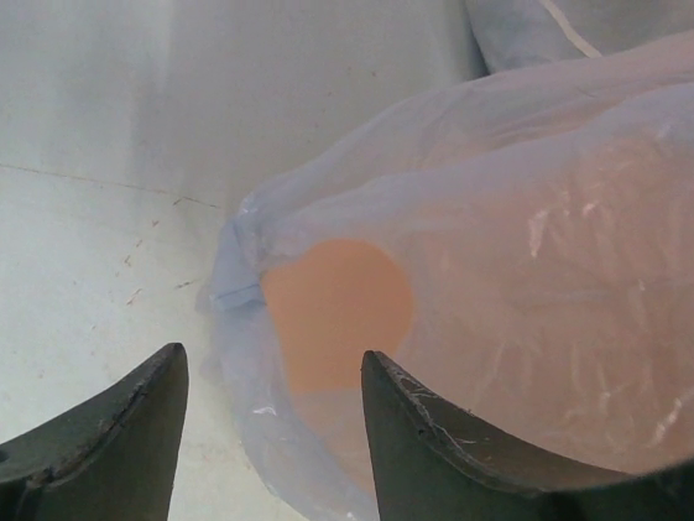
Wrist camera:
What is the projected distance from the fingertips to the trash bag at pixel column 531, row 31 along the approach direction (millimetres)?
Estimated 370 millimetres.

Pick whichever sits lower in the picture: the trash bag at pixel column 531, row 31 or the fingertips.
The fingertips are lower in the picture.

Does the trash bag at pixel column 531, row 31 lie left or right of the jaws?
For the trash bag at pixel column 531, row 31, it's right.

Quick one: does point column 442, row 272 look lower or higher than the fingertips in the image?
In the image, point column 442, row 272 appears higher than the fingertips.

